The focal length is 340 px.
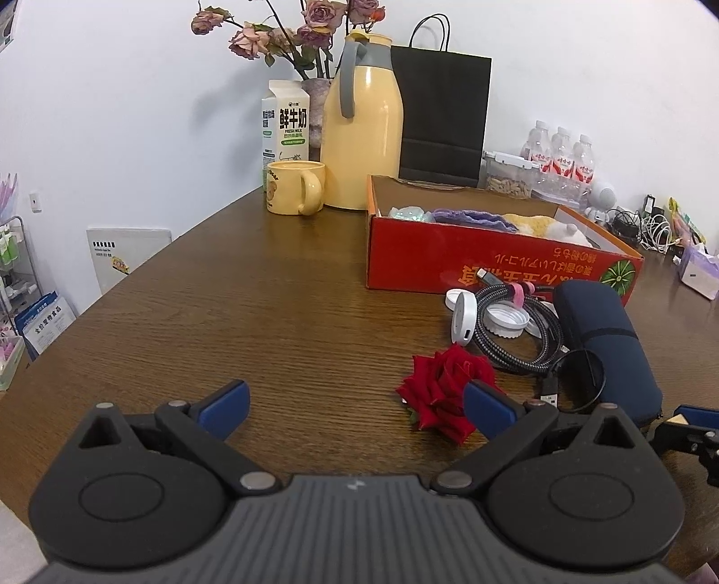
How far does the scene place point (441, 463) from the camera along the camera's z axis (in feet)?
0.526

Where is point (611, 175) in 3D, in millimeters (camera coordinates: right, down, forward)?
(674, -329, 652)

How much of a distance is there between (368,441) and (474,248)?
0.197 m

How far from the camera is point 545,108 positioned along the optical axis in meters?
0.609

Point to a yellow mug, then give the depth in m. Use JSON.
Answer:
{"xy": [295, 187], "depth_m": 0.481}

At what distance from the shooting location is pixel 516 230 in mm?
366

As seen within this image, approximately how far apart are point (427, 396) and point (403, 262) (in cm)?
15.2

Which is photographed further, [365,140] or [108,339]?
[365,140]

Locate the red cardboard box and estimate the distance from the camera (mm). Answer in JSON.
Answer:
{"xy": [494, 270], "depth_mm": 299}

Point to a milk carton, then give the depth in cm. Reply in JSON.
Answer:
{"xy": [286, 124], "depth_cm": 55.2}

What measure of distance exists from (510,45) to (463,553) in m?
0.874

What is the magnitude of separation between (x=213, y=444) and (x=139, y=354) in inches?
7.59

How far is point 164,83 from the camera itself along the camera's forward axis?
2.179 ft

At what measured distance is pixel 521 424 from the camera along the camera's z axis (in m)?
0.080

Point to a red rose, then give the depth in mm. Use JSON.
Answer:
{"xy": [443, 395], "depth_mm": 170}

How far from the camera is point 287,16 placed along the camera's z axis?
1.868 feet

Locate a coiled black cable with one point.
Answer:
(517, 333)

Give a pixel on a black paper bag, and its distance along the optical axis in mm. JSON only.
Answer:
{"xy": [443, 117], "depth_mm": 578}

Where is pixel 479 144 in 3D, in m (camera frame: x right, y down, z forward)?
(0.244, -0.311, 0.587)

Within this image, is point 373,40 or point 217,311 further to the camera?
point 373,40

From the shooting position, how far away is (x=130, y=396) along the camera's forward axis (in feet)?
0.581

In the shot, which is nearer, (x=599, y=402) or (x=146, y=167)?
(x=599, y=402)

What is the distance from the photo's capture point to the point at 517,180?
595mm
